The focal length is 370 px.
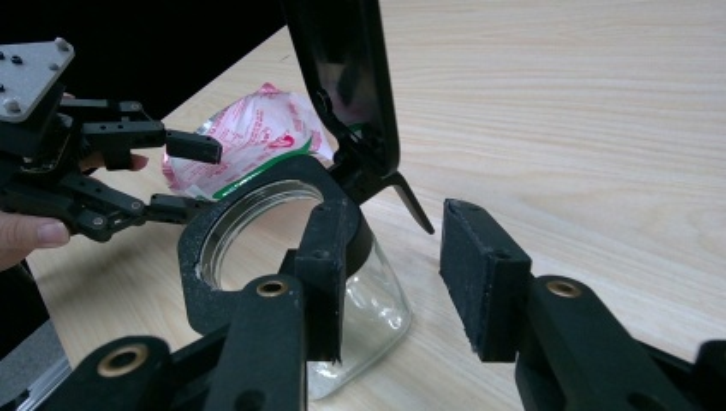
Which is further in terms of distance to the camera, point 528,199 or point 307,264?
point 528,199

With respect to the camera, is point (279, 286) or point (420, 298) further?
point (420, 298)

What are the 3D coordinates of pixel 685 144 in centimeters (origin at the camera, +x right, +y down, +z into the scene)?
(17.8, -3.3, 20.4)

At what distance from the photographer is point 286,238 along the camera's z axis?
0.267 metres

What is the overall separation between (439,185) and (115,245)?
29.5 cm

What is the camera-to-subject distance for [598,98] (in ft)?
0.825

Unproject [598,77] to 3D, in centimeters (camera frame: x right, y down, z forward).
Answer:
(17.0, -9.1, 26.5)

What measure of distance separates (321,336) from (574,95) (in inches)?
10.50

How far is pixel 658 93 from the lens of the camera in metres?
0.236

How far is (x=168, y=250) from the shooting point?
304mm

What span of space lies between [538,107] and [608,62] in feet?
0.217

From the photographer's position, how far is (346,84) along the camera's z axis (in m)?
0.128

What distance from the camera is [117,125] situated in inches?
10.26

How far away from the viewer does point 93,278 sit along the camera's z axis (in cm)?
31.6

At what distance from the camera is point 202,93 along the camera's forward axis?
53.9 centimetres

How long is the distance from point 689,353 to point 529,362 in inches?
4.69

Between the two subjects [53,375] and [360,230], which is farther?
[53,375]
